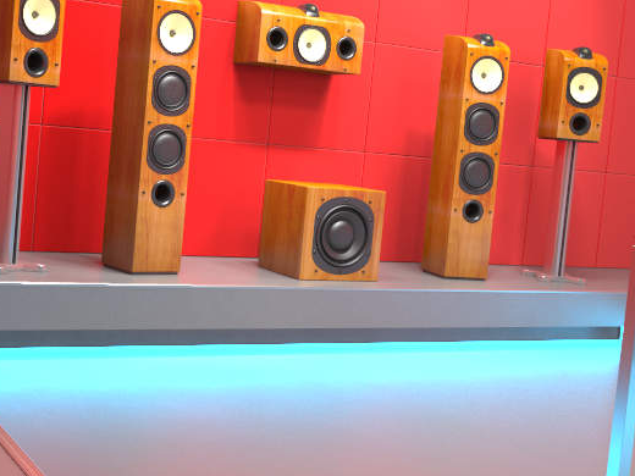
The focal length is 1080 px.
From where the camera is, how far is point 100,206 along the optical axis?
4345 mm

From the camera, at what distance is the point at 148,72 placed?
378 centimetres

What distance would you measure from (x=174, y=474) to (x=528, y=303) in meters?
2.36

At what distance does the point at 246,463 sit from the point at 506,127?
123 inches

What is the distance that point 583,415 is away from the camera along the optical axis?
3472mm

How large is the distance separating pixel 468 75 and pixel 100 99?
1.52 m

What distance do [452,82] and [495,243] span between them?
106 cm

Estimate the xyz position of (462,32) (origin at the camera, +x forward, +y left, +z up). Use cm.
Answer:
(513, -68, 97)

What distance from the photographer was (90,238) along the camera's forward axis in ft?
14.2

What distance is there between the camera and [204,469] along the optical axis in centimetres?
254

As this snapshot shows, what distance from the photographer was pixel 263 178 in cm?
470

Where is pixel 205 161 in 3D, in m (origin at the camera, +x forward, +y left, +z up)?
(4.55, 0.47, 0.32)

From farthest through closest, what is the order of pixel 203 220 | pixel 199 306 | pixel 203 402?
pixel 203 220 → pixel 199 306 → pixel 203 402

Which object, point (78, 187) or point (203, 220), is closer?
point (78, 187)

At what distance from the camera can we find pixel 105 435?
2.74 meters

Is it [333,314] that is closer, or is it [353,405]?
[353,405]

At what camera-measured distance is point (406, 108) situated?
5.03 meters

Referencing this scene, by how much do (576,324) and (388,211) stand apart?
3.26ft

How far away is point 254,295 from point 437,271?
1.11 metres

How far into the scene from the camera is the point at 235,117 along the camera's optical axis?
181 inches

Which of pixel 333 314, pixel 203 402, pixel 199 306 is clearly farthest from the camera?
pixel 333 314

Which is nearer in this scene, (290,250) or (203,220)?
(290,250)

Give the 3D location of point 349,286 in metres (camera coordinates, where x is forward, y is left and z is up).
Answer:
(4.11, -0.12, -0.18)
